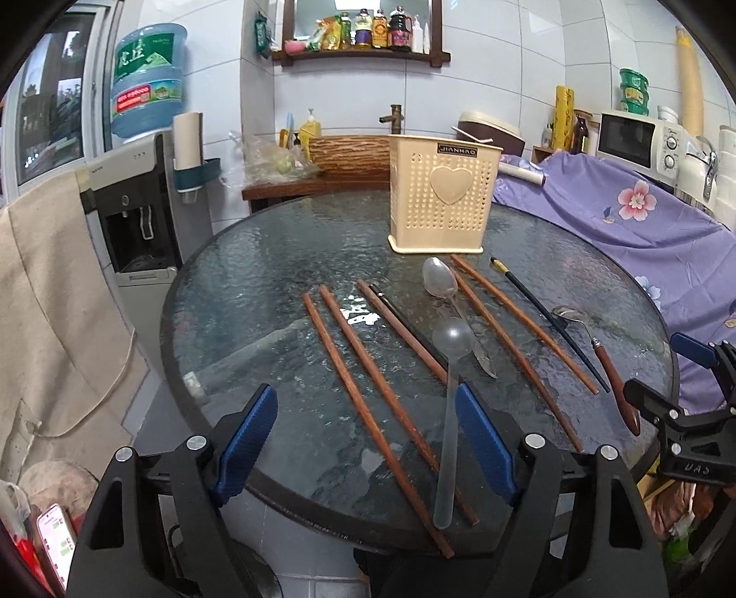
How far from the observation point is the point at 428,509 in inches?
4.70

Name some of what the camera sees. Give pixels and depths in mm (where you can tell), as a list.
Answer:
- metal spoon [441, 285]: 284 mm
- water dispenser [133, 203]
- clear plastic spoon [449, 414]
- round glass table [257, 276]
- black chopstick [548, 317]: 257 mm
- cream perforated utensil holder [442, 201]: 334 mm

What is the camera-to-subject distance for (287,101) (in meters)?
0.989

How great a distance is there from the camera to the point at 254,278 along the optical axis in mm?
320

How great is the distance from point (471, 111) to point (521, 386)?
3.877ft

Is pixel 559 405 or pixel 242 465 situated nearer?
pixel 242 465

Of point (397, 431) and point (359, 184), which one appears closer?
point (397, 431)

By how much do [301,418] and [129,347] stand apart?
3.487 feet

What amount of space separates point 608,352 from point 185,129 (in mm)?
974

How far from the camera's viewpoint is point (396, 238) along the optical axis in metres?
0.370

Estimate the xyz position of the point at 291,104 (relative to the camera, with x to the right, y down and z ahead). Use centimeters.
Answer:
(-34.7, -93.0, 100.0)

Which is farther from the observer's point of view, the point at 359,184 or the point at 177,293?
the point at 359,184

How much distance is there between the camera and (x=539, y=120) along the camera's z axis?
102.4 cm

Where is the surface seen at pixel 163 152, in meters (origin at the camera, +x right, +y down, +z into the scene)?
(-0.563, -0.433, 0.534)

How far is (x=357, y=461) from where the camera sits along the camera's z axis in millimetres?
148

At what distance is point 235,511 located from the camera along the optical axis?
0.616 m

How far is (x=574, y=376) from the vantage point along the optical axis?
7.53 inches

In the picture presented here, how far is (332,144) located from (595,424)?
0.930m
